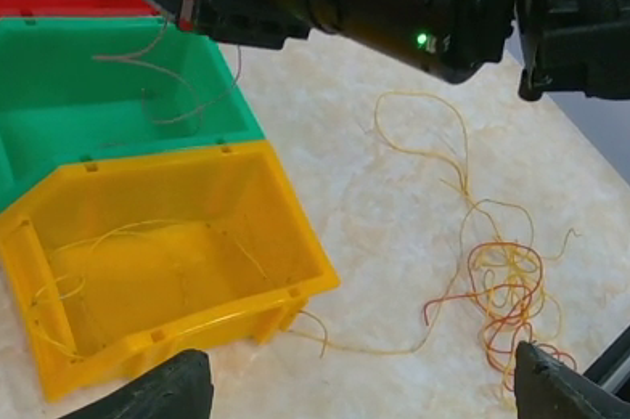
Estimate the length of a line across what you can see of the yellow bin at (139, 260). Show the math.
Actual span ≈ 18.1 cm
Edge pixels: (14, 295), (304, 214)
Span in the image = √((304 - 14)² + (295 - 214)²) = 301 px
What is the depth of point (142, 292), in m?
0.429
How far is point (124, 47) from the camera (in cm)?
45.1
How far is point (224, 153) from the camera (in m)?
0.419
